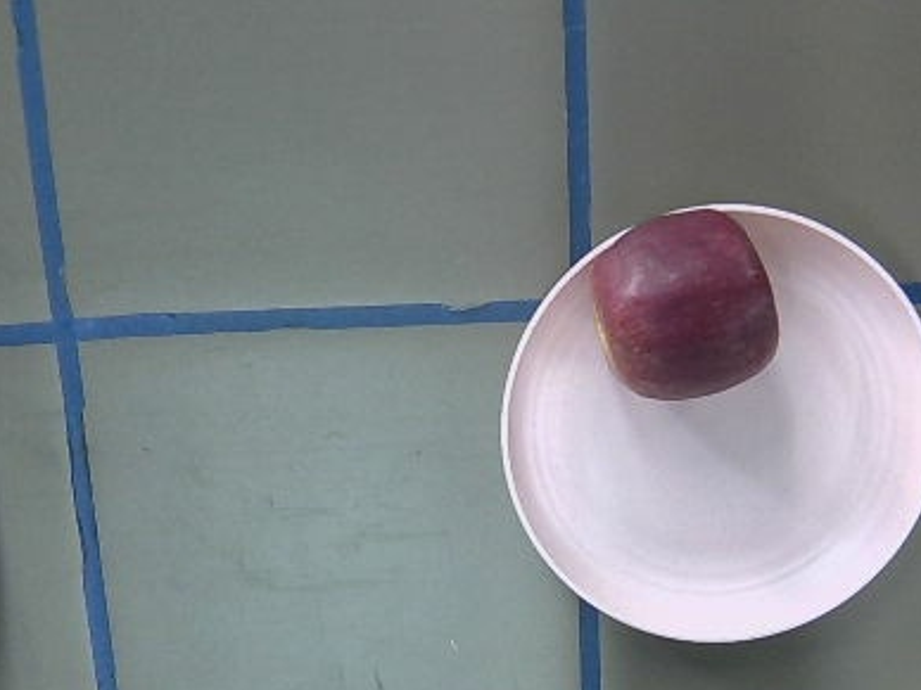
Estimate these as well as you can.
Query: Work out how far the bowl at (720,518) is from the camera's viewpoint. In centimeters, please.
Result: Close to 52.8 cm.
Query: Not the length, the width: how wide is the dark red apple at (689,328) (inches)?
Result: 2.7 in, roughly.
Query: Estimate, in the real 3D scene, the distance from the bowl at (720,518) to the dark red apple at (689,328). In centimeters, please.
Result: roughly 12.3 cm
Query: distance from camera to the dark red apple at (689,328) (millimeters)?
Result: Depth: 435 mm.
